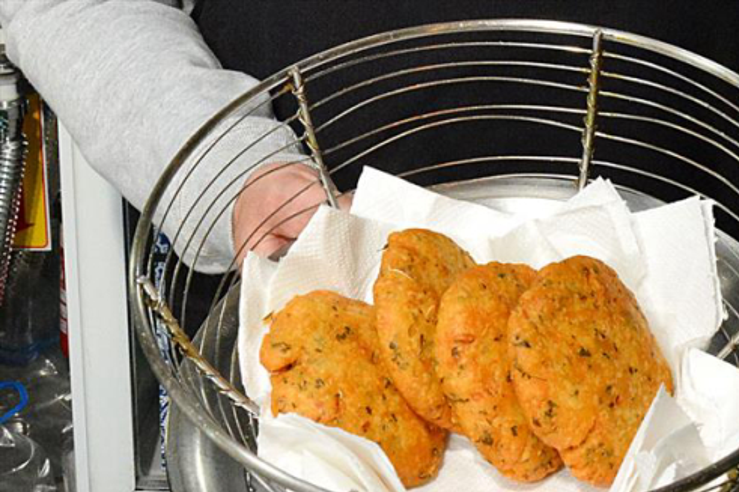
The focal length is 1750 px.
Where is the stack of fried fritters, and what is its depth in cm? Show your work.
Position in the image: (474, 361)
Opposite edges: (264, 346), (670, 376)
Size in pixels = √((670 − 264)² + (376 − 346)²) = 407 px
Actual size ≈ 17.3 cm
Depth = focal length × actual size / size in pixels = 1750 × 17.3 / 407 = 74.4 cm
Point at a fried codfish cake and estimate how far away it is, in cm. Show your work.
Position in the image: (583, 364)
Opposite edges: (568, 259), (604, 485)
Size in pixels = √((604 − 568)² + (485 − 259)²) = 229 px
Actual size ≈ 9.6 cm
Depth = focal length × actual size / size in pixels = 1750 × 9.6 / 229 = 73.4 cm
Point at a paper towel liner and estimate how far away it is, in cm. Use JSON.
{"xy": [464, 476], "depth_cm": 76.0}
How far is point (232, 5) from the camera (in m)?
1.02
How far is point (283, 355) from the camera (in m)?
0.74
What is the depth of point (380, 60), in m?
0.98
